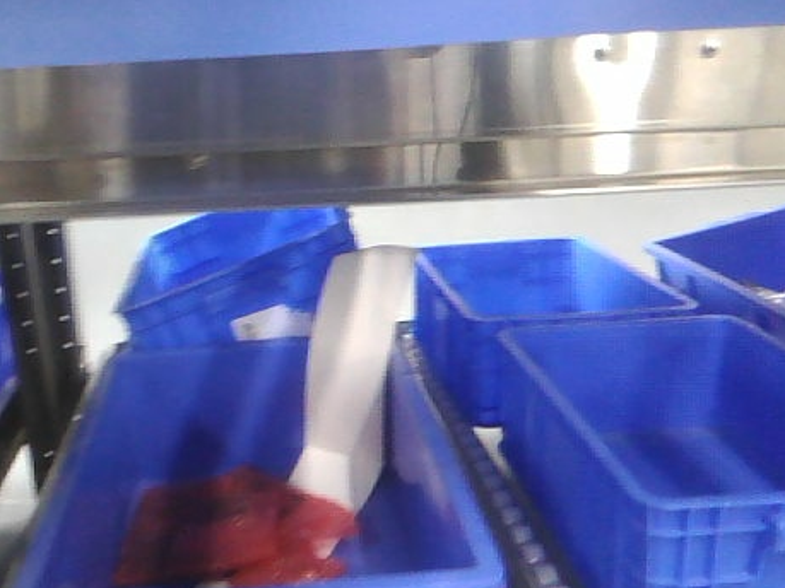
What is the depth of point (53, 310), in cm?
131.4
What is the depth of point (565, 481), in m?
0.934
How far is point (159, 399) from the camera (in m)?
1.040
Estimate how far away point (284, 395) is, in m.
1.054
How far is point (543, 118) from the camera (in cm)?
43.8
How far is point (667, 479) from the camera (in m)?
1.022
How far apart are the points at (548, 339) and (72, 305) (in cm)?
72.4
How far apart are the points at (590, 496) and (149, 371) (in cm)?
52.8
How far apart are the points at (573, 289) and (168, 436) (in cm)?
83.4
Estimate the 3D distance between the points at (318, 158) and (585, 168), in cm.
15.4
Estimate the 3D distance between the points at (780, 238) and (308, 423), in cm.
104.2
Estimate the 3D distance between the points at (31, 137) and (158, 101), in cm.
6.5
